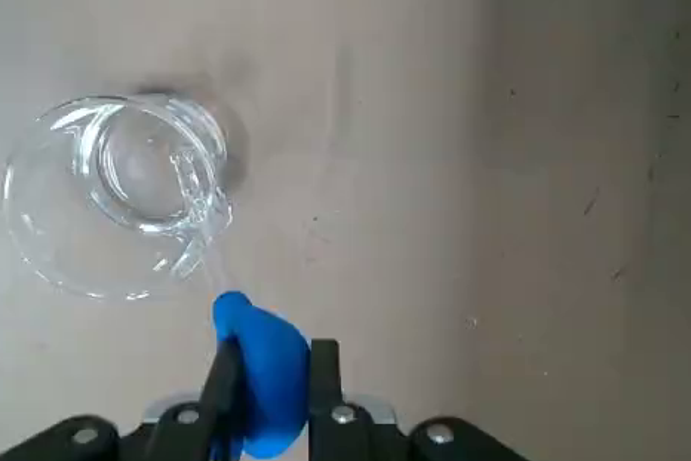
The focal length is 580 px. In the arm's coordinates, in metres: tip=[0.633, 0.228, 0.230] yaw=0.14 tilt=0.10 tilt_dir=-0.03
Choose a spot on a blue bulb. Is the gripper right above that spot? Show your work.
Blue bulb: pixel (264, 378)
Where the gripper would land: (281, 366)
Offset right in the picture ~ -0.005 m
Offset up in the picture ~ 0.007 m (measured parallel to the ground, though from here the point appears below the landing spot)
Picture right, in the arm's axes = (cos(yaw), sin(yaw)) = (cos(0.14), sin(0.14)) = (0.990, 0.140)
Picture up, in the arm's axes = (-sin(yaw), cos(yaw)) = (-0.140, 0.990)
Move = offset right * picture right + offset up * picture up = -0.005 * (0.990, 0.140) + 0.007 * (-0.140, 0.990) = (-0.006, 0.006) m
Goal = tip + move = (0.633, 0.228) + (-0.006, 0.006) = (0.627, 0.234) m
Distance to move = sqrt((-0.006)**2 + 0.006**2) = 0.008 m
Lined up (within 0.02 m)? 0.008 < 0.02, so yes
